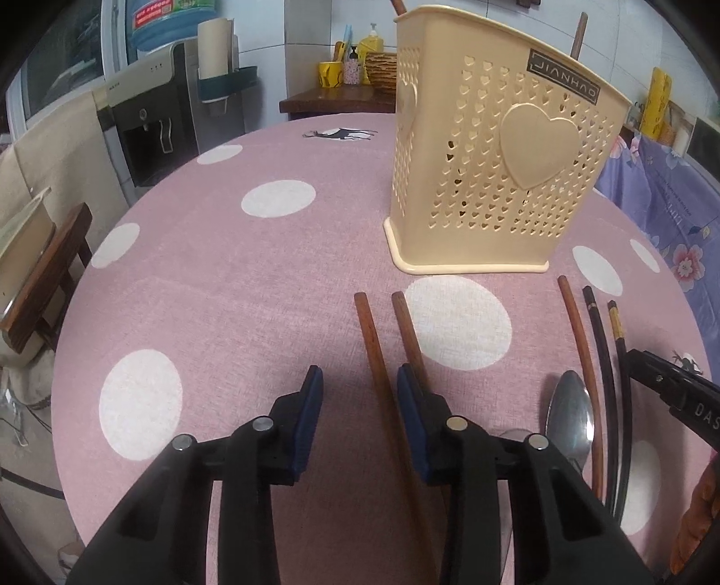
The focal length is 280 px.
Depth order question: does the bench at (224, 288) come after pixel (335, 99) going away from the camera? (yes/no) no
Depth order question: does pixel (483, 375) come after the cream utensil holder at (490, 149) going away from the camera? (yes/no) yes
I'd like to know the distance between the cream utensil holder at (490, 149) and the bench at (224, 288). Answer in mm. 173 millimetres
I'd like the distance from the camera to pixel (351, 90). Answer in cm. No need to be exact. 69 centimetres
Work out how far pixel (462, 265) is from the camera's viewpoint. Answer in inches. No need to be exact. 7 inches
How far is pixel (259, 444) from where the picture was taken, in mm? 66 millimetres
